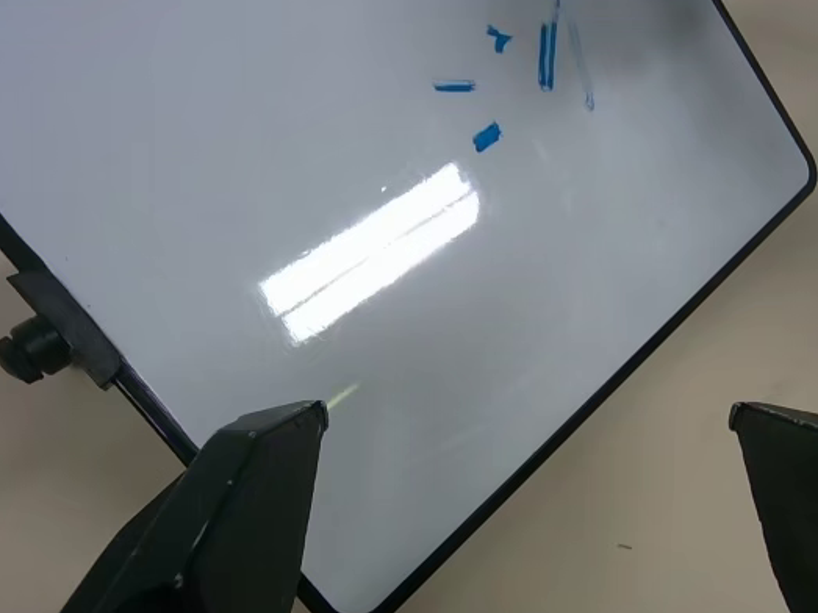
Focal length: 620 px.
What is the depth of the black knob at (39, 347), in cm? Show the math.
Real span ≈ 1.1 cm
Opposite edges: (8, 372), (57, 333)
Span in the image = √((57 - 8)² + (372 - 333)²) = 63 px
Depth = focal length × real span / span in the image = 620 × 1.1 / 63 = 10.8 cm
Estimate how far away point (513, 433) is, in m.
0.155
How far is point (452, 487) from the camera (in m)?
0.146
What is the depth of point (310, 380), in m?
0.135
